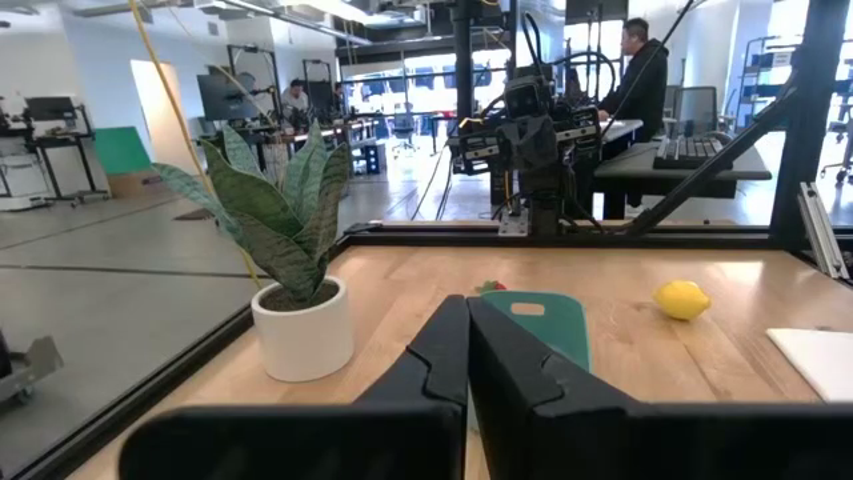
fingers to the white pot at (307,335) forward along the approach axis:
24.9cm
lateral correction for the potted plant at (276,214):
left
the white pot at (307,335) left/right from fingers:
left by 12.5cm
the potted plant at (276,214) distance from lens:
36.4cm
